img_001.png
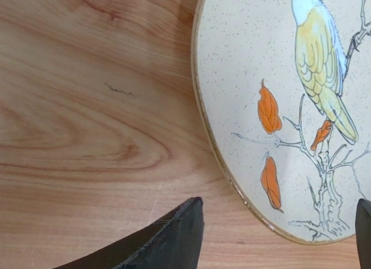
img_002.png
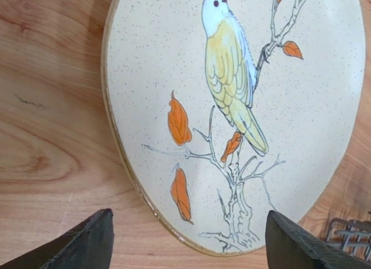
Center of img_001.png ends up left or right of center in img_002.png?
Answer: left
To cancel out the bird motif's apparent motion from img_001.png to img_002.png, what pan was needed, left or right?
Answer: left
